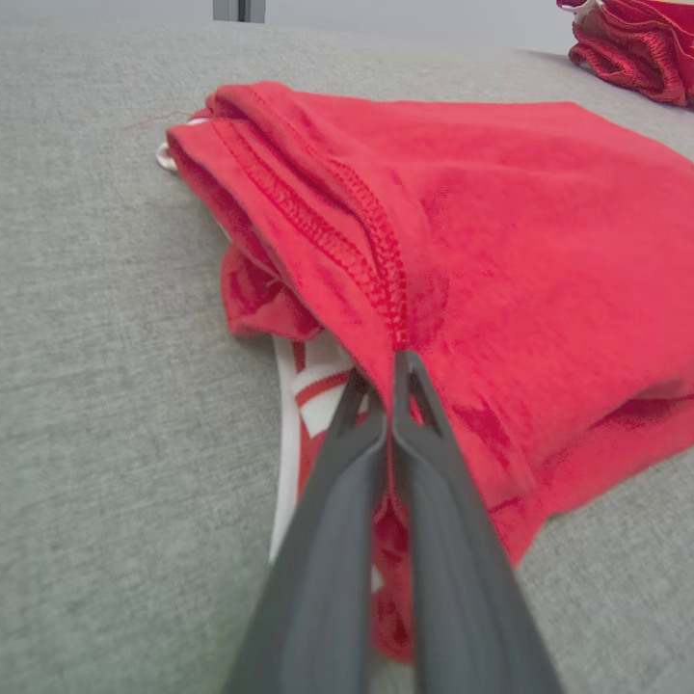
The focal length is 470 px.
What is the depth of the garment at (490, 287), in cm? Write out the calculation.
True size: about 14.5 cm
Edges: (373, 101), (614, 484)
Size in the image = sqrt((614 - 373)^2 + (484 - 101)^2) = 453 px
Depth = focal length * true size / size in the image = 470 * 14.5 / 453 = 15.0 cm
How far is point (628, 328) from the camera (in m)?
0.12
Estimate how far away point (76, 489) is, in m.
0.10
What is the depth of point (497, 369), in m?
0.11
